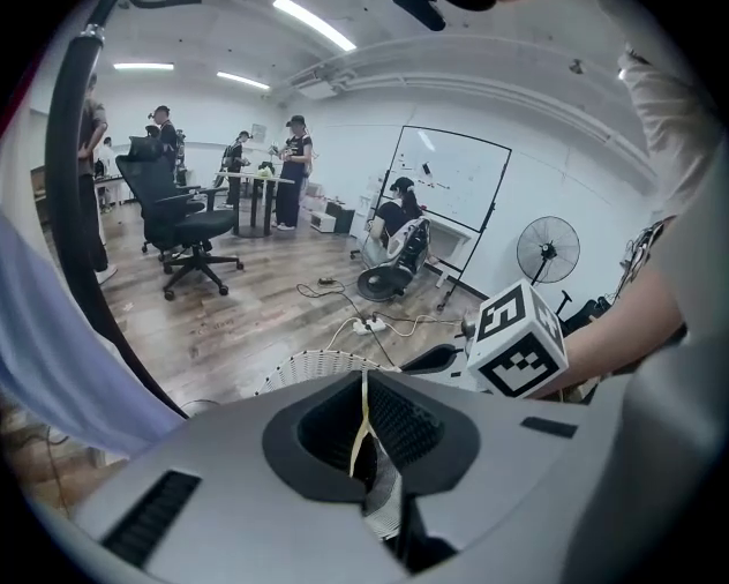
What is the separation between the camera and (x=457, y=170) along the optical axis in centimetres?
143.2

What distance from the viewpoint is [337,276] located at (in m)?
1.669

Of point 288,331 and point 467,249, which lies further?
point 467,249

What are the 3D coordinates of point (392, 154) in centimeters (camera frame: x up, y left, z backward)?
(233.9, -48.8, -247.2)

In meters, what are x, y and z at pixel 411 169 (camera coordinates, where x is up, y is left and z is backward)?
(1.376, -0.528, -1.676)

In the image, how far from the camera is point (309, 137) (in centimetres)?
183.2

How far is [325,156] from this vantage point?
3190 millimetres

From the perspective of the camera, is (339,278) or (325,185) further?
(325,185)

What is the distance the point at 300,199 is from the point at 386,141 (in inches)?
71.86

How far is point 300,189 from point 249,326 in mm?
2144

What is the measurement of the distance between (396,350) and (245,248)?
69.78 inches

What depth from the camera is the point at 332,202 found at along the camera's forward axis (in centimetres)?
289.3

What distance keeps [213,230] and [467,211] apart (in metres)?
2.103

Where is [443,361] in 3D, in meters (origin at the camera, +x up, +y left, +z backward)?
(-0.094, -0.106, -0.215)

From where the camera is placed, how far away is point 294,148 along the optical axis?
187.4 centimetres

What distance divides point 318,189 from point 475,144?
324.6 cm

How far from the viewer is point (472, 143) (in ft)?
4.114

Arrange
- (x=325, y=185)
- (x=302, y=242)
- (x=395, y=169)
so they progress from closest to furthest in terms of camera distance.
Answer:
(x=395, y=169) → (x=302, y=242) → (x=325, y=185)

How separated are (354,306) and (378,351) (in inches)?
16.98

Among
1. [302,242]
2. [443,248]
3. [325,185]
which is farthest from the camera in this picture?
[325,185]

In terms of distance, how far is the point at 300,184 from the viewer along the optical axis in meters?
2.149

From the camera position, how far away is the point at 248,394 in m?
0.598

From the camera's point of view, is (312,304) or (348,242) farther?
(348,242)
